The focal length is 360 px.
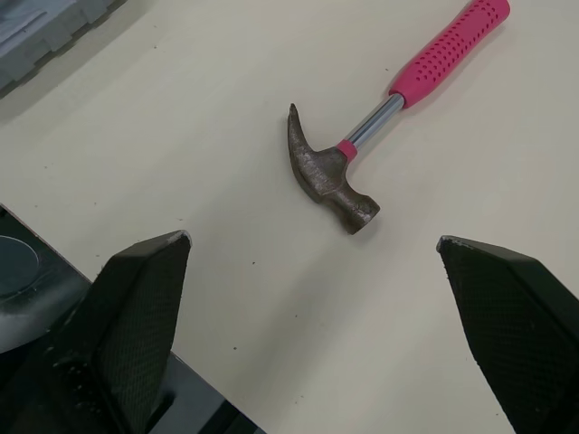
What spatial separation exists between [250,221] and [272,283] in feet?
0.108

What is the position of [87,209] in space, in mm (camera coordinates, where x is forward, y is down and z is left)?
(174, -5, 101)

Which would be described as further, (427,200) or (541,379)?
(427,200)

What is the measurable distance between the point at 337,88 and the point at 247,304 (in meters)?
0.128

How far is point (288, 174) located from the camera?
0.613 ft

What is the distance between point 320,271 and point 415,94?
10.8 cm

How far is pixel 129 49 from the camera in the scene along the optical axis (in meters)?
0.191

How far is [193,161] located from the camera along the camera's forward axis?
18.3 centimetres

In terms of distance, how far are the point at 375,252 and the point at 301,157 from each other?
0.062 metres

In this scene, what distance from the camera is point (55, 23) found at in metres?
0.180

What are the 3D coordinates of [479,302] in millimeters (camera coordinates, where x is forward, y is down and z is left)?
(82, 20, -44)

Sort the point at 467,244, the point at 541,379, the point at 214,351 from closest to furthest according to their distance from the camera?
the point at 541,379 → the point at 467,244 → the point at 214,351

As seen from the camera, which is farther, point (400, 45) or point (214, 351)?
point (400, 45)

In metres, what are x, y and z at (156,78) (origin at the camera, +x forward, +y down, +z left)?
(0.190, -0.076, 0.072)

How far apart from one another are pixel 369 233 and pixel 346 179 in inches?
1.23

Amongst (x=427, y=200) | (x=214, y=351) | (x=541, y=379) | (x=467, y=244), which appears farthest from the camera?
(x=427, y=200)

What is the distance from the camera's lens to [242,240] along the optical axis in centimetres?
17.8

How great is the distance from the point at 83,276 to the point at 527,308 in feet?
0.588

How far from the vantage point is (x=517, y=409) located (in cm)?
6.9

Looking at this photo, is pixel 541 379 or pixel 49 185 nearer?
pixel 541 379

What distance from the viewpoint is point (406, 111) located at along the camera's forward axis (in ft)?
0.655

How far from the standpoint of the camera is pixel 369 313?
175mm

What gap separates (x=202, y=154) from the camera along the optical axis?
0.185 meters
